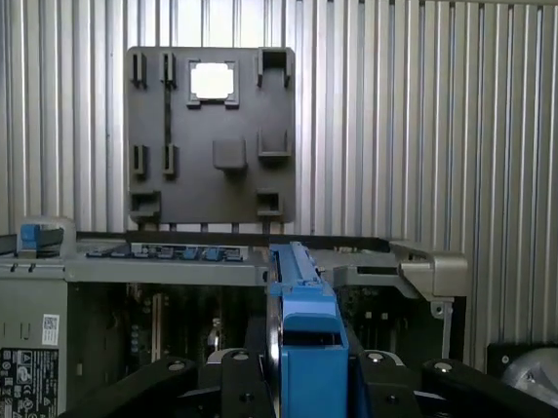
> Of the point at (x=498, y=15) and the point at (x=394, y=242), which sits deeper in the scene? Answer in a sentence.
That would be the point at (x=498, y=15).
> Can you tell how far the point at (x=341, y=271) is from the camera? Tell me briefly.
Close to 33.5 centimeters.
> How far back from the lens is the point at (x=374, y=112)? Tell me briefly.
Estimated at 50.4 centimeters.
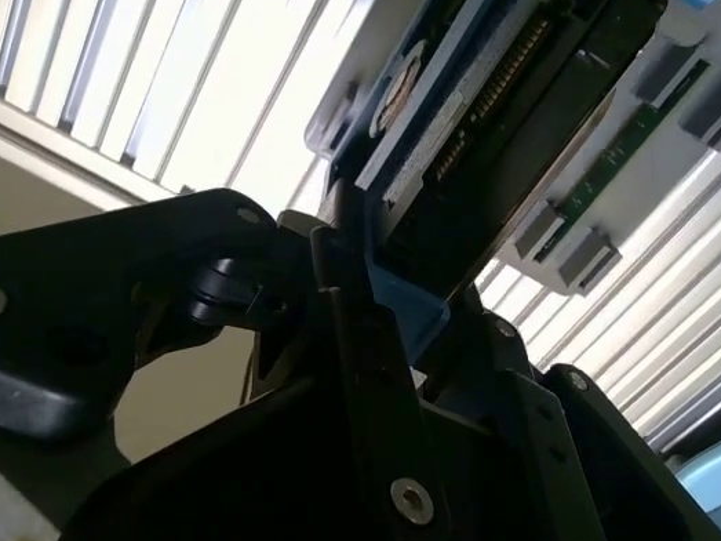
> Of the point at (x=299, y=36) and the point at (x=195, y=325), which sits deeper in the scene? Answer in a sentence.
That would be the point at (x=299, y=36).
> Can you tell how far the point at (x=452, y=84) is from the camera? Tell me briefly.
Close to 13.0 centimeters.
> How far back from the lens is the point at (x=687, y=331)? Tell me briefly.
Estimated at 38.2 centimeters.
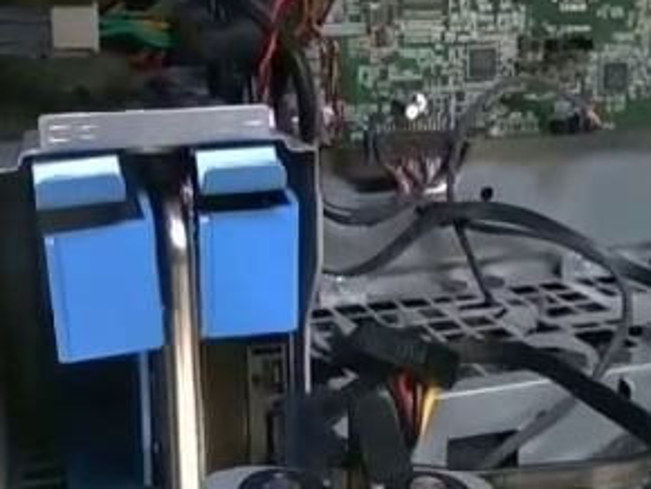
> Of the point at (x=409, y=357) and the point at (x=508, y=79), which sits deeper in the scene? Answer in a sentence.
That would be the point at (x=508, y=79).
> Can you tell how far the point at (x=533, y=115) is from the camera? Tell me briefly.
Close to 34.7 centimeters.
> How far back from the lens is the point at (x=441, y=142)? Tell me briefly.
Estimated at 33.4 centimeters.
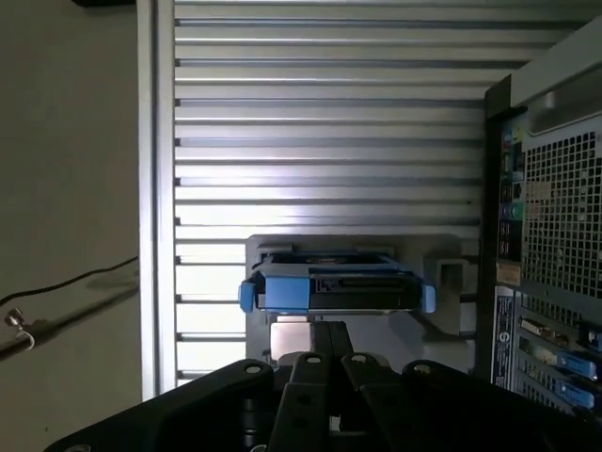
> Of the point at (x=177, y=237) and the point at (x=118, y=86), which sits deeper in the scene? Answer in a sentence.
That would be the point at (x=118, y=86).
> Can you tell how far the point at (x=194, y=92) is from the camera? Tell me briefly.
Close to 37.4 centimeters.
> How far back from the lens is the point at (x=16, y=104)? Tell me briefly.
Estimated at 115.5 centimeters.
